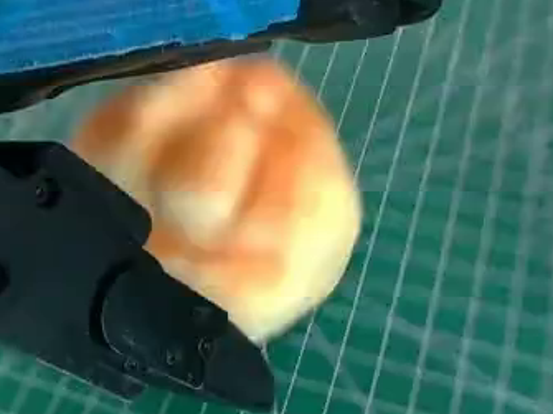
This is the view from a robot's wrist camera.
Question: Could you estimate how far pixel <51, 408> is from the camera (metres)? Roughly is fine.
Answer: 0.17 metres.

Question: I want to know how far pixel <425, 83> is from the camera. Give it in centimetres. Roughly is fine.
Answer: 19 centimetres.

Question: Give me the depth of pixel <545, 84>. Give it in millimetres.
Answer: 186 millimetres.

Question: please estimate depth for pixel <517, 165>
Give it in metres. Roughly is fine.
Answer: 0.18 metres.

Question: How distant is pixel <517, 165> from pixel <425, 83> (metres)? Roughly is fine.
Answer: 0.04 metres.

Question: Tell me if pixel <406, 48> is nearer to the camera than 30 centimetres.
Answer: Yes.

